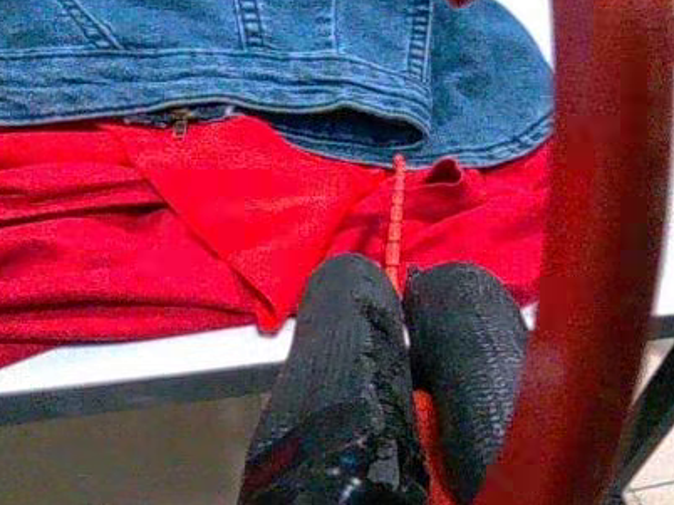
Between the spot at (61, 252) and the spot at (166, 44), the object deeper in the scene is the spot at (166, 44).
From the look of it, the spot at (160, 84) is 27.9 cm from the camera.
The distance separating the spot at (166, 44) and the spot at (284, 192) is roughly 9.5 cm.
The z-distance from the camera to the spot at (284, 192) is 25.7 cm.
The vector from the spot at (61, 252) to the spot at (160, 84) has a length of 9.4 cm.
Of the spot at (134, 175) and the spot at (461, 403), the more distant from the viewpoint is the spot at (134, 175).
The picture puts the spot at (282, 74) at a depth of 29.5 cm.
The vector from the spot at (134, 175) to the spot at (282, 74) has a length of 8.4 cm.
